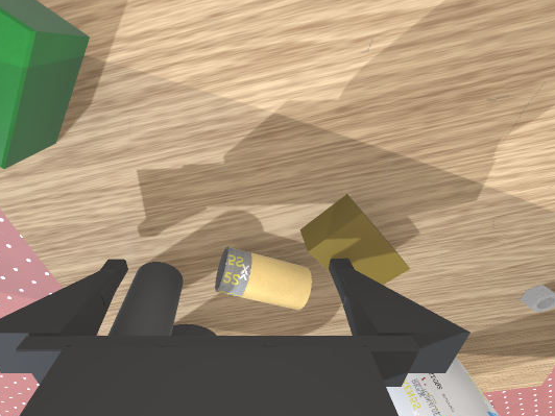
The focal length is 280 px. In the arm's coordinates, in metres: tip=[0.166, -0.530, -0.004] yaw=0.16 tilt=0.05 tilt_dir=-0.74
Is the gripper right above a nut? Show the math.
Nut: pixel (539, 294)
Spot straight below the gripper: (227, 264)
Offset right in the image ≈ 0.205 m
Offset up in the image ≈ -0.044 m
Image right, in the arm's axes = (cos(yaw), sin(yaw)) = (cos(0.16), sin(0.16)) = (0.987, 0.159)
Image up, in the arm's axes = (-sin(yaw), cos(yaw)) = (-0.159, 0.987)
Move = offset right * image right + offset up * image up = 0.205 * (0.987, 0.159) + (-0.044) * (-0.159, 0.987) = (0.209, -0.011) m
Target = tip + move = (0.166, -0.530) + (0.209, -0.011) = (0.375, -0.541) m
Length of the move = sqrt(0.209^2 + (-0.011)^2) = 0.209 m
Lined up (within 0.02 m)? 0.209 >= 0.02, so no
